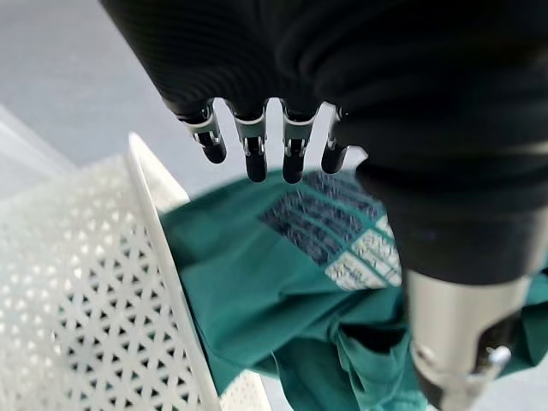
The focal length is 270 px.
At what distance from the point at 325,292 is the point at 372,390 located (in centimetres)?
6.8

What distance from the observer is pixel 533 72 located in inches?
1.48

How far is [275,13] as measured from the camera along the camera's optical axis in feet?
0.162

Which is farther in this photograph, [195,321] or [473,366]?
[195,321]

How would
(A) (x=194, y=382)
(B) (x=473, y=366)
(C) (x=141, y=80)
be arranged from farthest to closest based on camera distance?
1. (C) (x=141, y=80)
2. (A) (x=194, y=382)
3. (B) (x=473, y=366)

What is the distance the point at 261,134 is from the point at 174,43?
6.9cm

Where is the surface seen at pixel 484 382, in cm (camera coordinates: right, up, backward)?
(5.6, -4.3, -7.3)

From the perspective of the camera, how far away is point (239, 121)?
11.8 centimetres

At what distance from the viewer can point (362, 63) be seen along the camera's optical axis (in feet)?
0.154

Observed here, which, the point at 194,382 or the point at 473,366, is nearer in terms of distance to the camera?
the point at 473,366

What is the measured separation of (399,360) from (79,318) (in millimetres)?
194

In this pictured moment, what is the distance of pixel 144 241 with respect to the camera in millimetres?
176

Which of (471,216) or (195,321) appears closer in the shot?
(471,216)

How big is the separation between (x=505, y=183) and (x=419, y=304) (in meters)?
0.037

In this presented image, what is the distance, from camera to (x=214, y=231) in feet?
0.593

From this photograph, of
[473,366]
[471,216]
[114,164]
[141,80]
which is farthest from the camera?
[141,80]

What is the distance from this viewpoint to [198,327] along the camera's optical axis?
0.518ft

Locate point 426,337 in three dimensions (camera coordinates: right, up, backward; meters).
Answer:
(0.041, -0.031, -0.074)

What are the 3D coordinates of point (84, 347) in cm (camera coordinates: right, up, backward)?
(-11.6, -7.4, -16.1)

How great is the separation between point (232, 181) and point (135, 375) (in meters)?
0.132

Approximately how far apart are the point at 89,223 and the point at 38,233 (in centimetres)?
3.2

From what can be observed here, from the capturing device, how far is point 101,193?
0.185m

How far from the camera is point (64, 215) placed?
0.180 m
